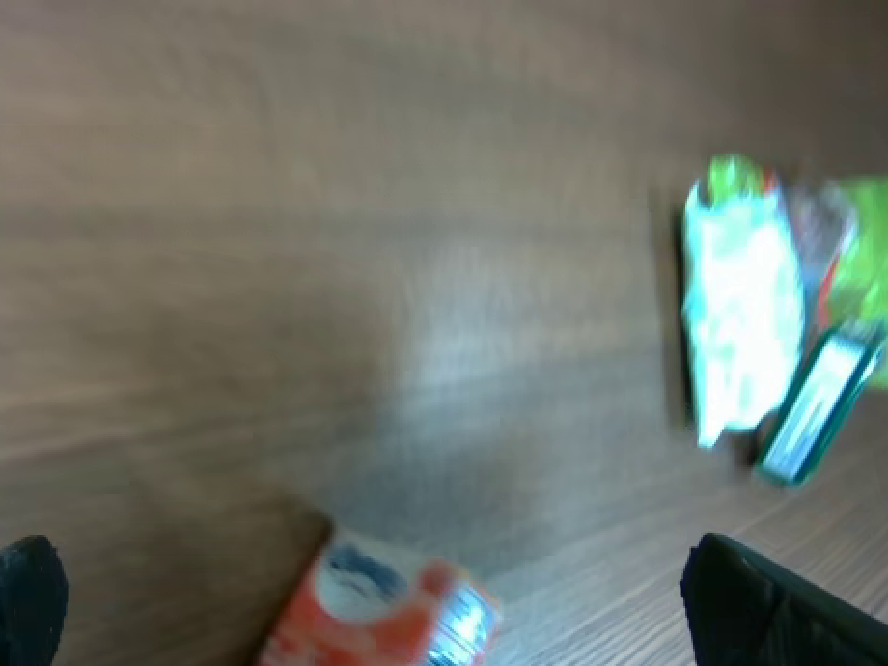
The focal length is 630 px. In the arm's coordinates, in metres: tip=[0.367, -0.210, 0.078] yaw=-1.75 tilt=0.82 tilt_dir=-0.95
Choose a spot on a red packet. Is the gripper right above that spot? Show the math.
Red packet: at (387, 624)
Going straight down, the gripper lands at: (172, 497)
Gap right in the image ≈ 0.045 m
Gap up in the image ≈ -0.031 m
Image right, in the arm's axes = (cos(yaw), sin(yaw)) = (cos(-1.75), sin(-1.75)) = (-0.178, -0.984)
Image up, in the arm's axes = (-sin(yaw), cos(yaw)) = (0.984, -0.178)
Move = gap right * image right + gap up * image up = 0.045 * (-0.178, -0.984) + (-0.031) * (0.984, -0.178) = (-0.039, -0.039) m
Target = tip + move = (0.367, -0.210) + (-0.039, -0.039) = (0.328, -0.249) m
Distance to move = sqrt((-0.039)^2 + (-0.039)^2) = 0.055 m
Lined up (within 0.02 m)? 0.055 >= 0.02, so no
